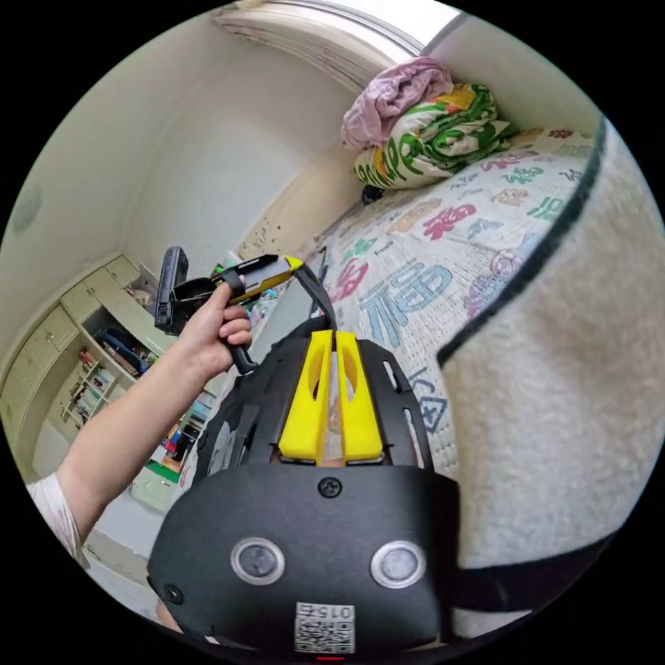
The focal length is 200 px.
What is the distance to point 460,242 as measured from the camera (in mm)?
336

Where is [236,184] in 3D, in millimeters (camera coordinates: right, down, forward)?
(-1245, -2030, 1941)

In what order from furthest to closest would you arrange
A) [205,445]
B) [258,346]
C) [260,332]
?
[260,332], [258,346], [205,445]

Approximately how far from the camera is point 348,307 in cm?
51.6

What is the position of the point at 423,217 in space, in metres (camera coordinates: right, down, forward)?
(0.322, -0.418, 0.561)

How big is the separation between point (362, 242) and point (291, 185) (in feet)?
6.332

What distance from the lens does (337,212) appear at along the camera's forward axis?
2.144m

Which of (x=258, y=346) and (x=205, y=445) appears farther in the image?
(x=258, y=346)

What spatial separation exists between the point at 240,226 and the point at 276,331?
2.298 metres

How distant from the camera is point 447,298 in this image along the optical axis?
0.286 meters

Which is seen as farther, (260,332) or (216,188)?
(216,188)

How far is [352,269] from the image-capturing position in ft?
2.327

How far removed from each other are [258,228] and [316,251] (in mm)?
1143

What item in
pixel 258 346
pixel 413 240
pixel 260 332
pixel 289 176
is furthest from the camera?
pixel 289 176

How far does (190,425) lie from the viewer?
2.511 meters

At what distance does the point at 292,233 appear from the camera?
233.3 centimetres

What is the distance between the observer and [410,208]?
2.437 ft

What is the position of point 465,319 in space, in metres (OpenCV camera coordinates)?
(0.189, -0.026, 0.236)

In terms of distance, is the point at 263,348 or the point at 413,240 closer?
the point at 413,240

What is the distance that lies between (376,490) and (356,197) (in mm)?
2647

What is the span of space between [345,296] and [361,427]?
21.12 inches

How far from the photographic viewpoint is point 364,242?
2.852 ft

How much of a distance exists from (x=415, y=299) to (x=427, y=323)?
7.6 cm
